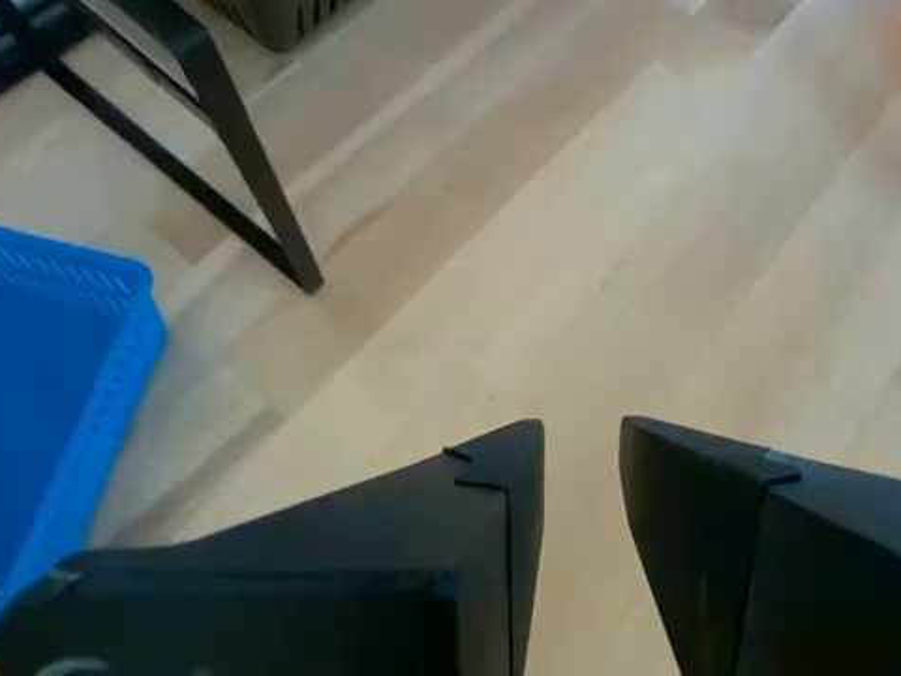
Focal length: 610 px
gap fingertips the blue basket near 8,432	11.7 inches
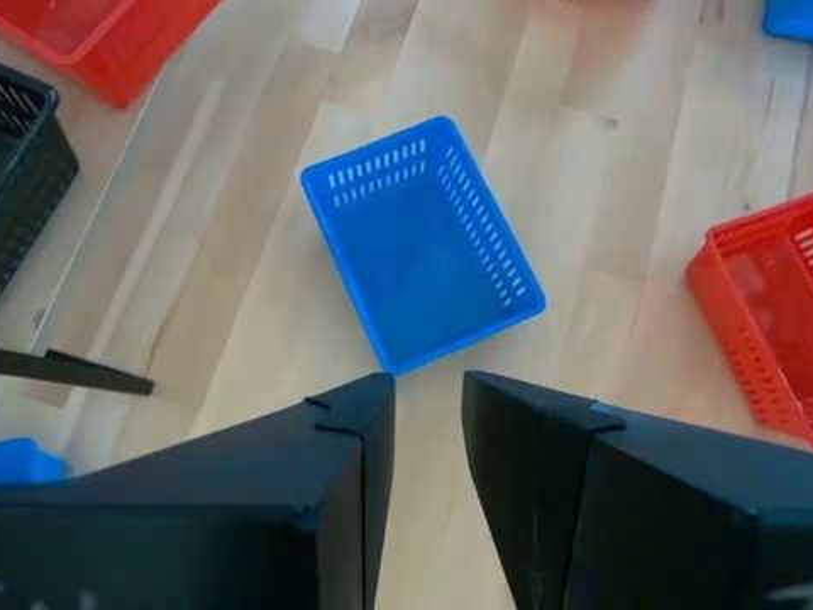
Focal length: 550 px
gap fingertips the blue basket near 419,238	13.2 inches
